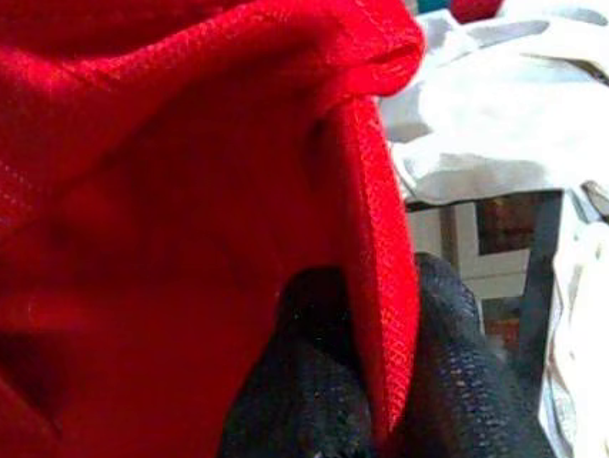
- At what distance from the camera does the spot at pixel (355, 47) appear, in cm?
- 6.4 cm
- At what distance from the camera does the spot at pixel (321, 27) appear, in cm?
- 6.3 cm
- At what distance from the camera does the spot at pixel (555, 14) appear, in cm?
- 40.9 cm
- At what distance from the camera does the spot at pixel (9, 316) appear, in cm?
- 13.8 cm
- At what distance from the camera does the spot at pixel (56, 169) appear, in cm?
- 8.7 cm
